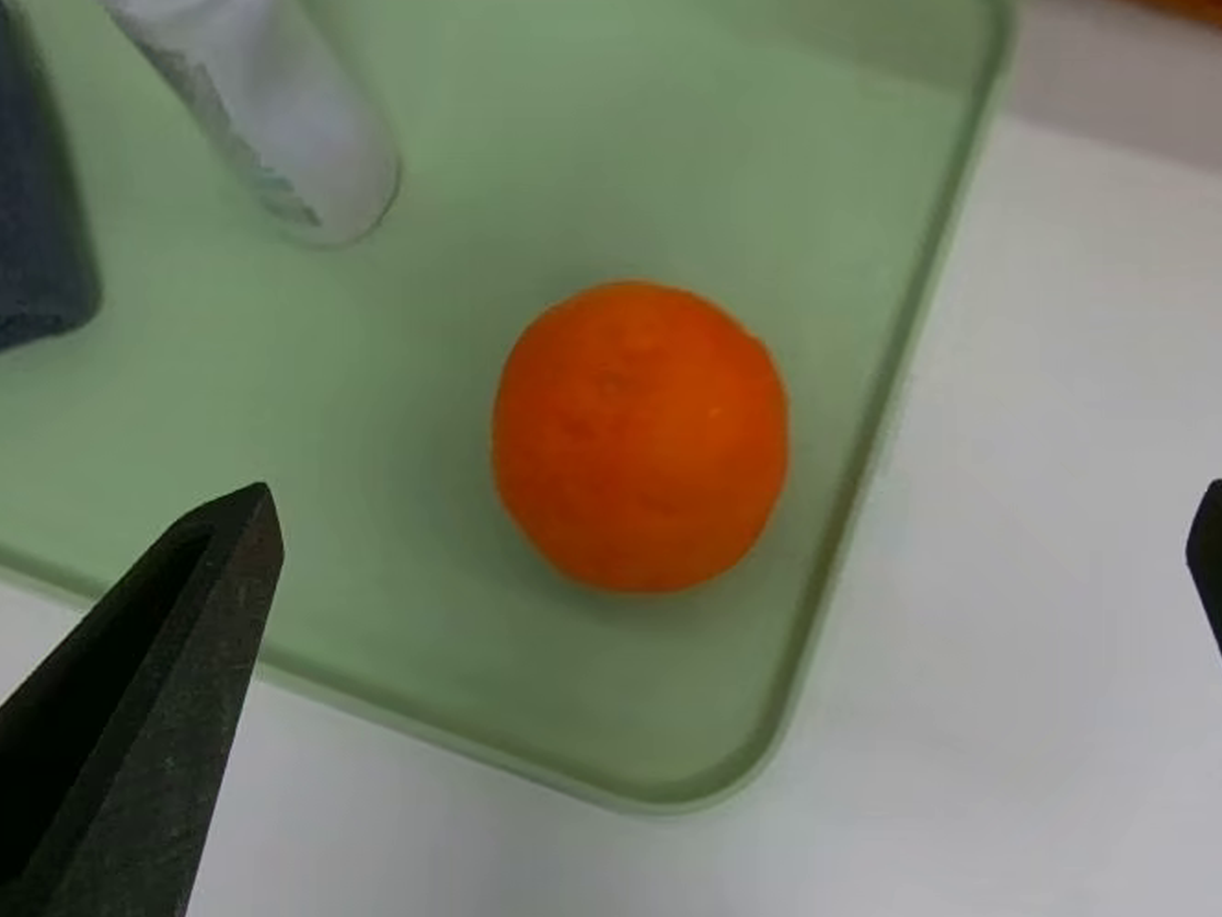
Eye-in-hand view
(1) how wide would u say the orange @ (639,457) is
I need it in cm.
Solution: 6.8
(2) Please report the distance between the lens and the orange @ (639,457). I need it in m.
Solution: 0.264
